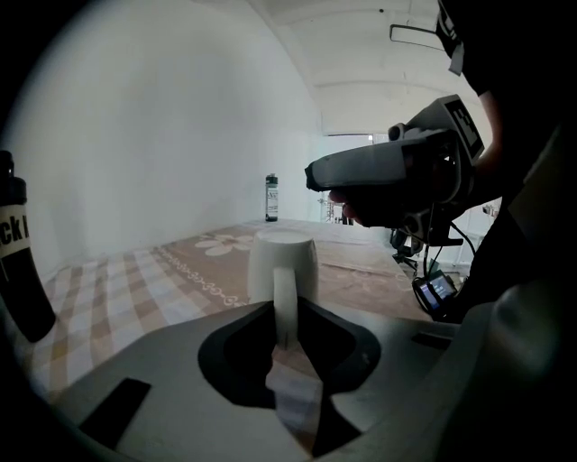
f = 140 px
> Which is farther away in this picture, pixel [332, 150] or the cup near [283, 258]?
Pixel [332, 150]
